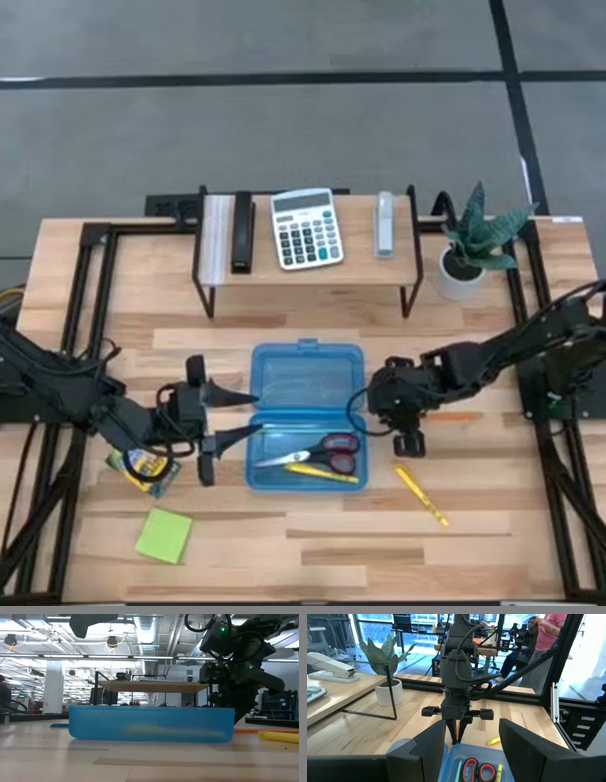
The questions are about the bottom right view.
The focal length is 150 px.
How far from the tips of my gripper is the stapler at (330, 665)?
Options: 40.6 cm | 60.5 cm | 90.1 cm
40.6 cm
